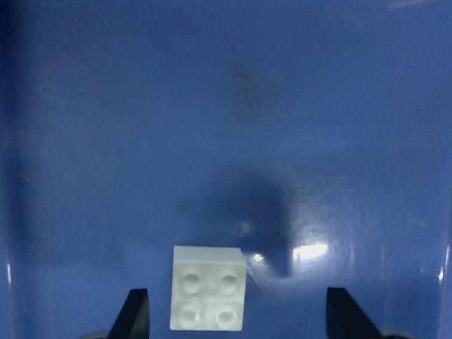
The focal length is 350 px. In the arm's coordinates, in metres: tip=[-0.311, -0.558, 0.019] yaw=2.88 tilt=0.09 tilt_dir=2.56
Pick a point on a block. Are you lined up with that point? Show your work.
Block: pixel (208, 274)
Going straight down, the gripper lands at: (239, 296)
Error right in the image ≈ -0.015 m
Error up in the image ≈ 0.012 m
Image right, in the arm's axes = (cos(yaw), sin(yaw)) = (cos(2.88), sin(2.88)) = (-0.966, 0.259)
Image up, in the arm's axes = (-sin(yaw), cos(yaw)) = (-0.259, -0.966)
Move = error right × image right + error up × image up = -0.015 × (-0.966, 0.259) + 0.012 × (-0.259, -0.966) = (0.011, -0.015) m
Goal = tip + move = (-0.311, -0.558) + (0.011, -0.015) = (-0.300, -0.573) m
Length of the move = √(0.011² + (-0.015)²) = 0.019 m
Lined up (within 0.02 m)? 0.019 < 0.02, so yes
